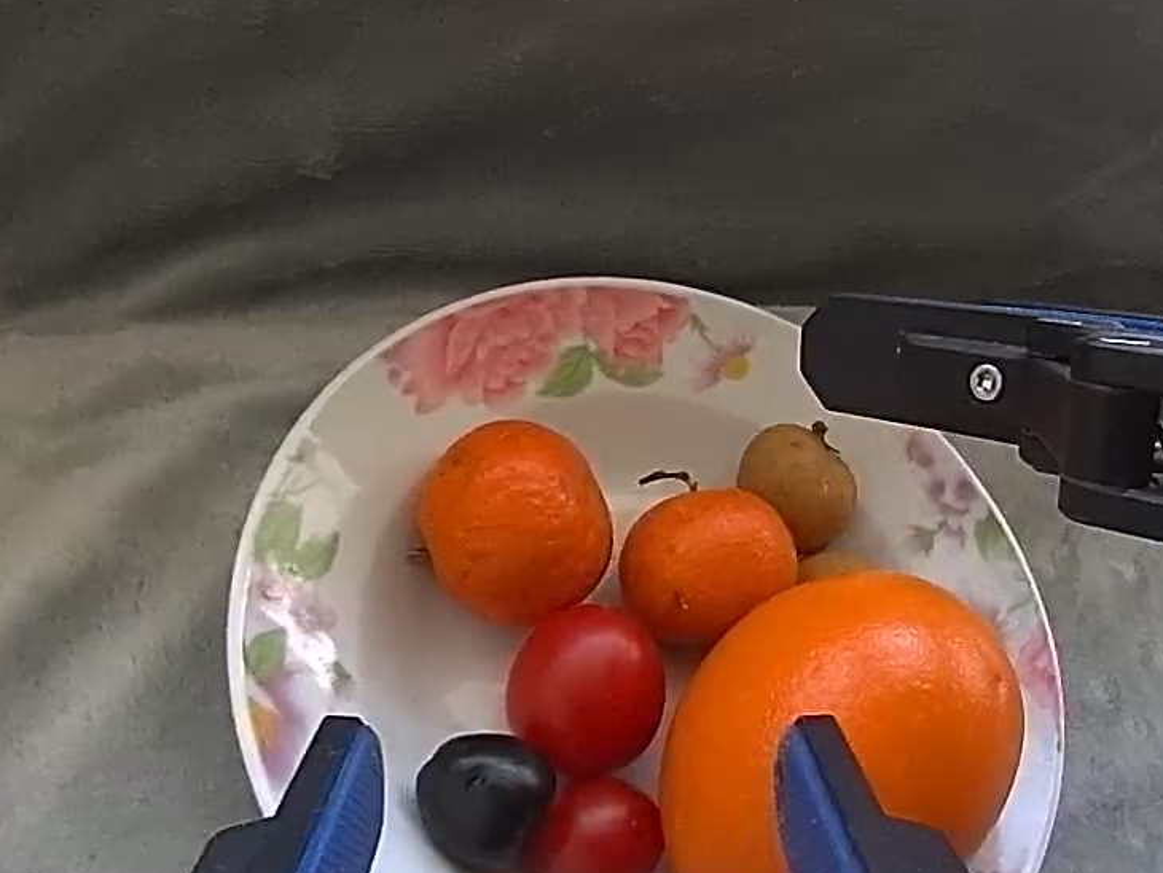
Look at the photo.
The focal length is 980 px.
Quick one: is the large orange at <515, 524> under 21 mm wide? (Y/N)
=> N
